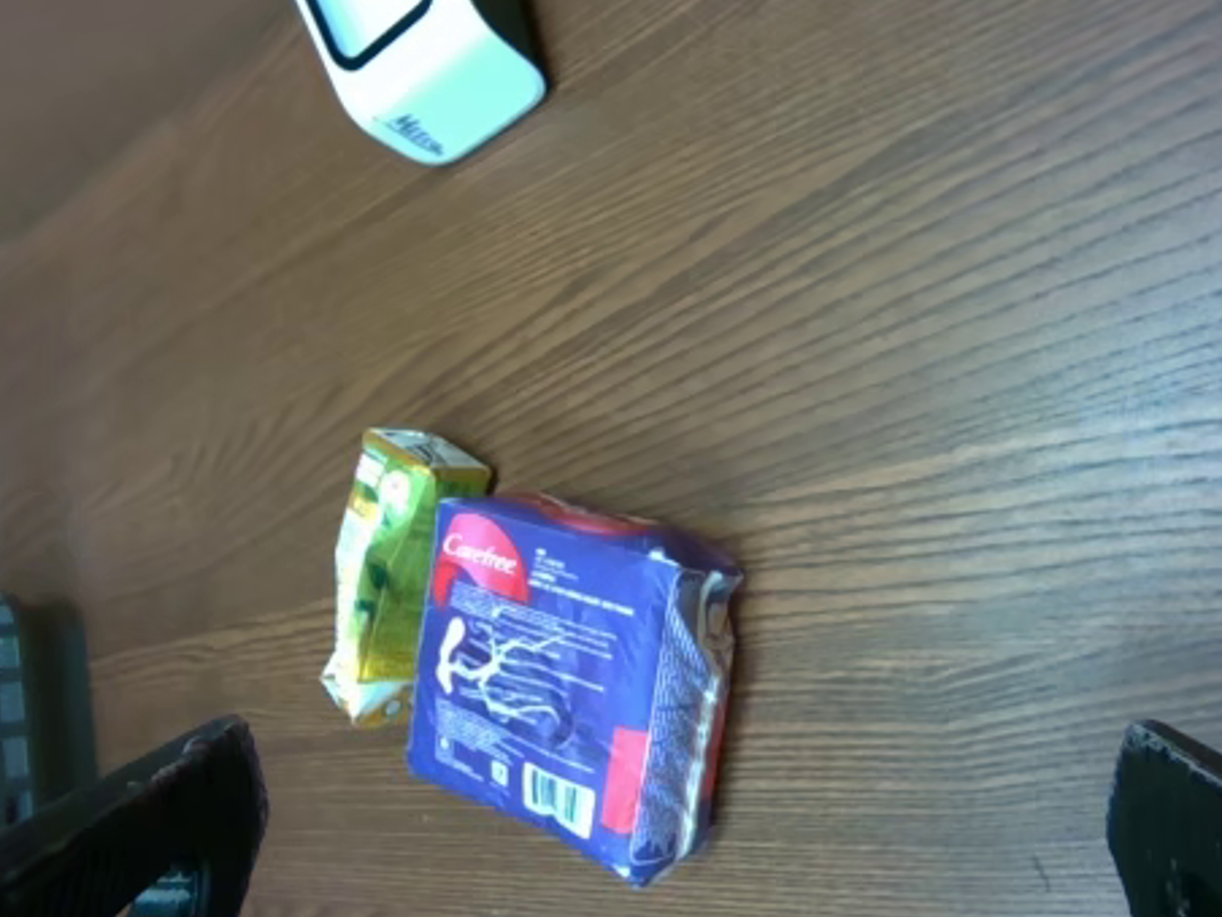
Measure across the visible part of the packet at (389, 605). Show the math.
True size ≈ 14.5 cm
Endpoints: (360, 726), (431, 437)
Size in the image = √((431 − 360)² + (726 − 437)²) = 298 px
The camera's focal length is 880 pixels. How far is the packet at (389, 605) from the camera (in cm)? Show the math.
Depth = focal length × true size ÷ size in the image = 880 × 14.5 ÷ 298 = 42.8 cm
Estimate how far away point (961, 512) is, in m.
0.307
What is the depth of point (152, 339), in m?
0.619
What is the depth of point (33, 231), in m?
0.739
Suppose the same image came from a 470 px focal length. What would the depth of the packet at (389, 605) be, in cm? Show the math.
Depth = focal length × true size ÷ size in the image = 470 × 14.5 ÷ 298 = 22.9 cm
